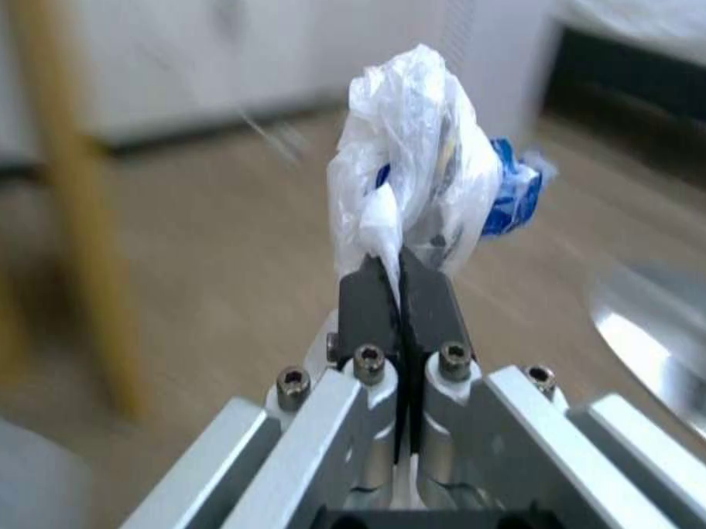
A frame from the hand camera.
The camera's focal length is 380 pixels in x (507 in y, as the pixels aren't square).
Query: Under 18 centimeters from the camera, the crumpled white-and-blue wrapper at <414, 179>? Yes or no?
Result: yes
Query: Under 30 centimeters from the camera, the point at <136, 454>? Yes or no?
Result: no
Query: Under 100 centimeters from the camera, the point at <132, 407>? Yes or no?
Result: yes
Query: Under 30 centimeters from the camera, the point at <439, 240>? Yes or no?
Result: yes
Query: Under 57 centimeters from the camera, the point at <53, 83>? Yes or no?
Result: yes
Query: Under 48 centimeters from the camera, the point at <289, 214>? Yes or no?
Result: no
